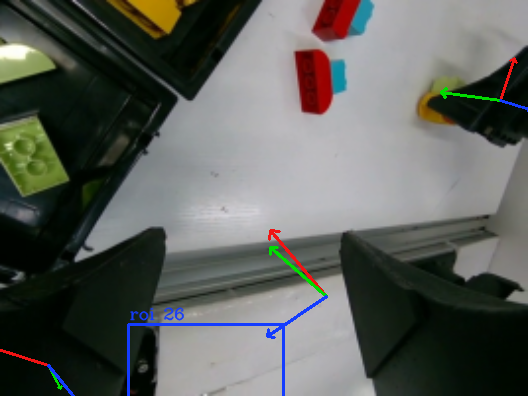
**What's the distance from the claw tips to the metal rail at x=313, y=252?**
It's 0.321 m.

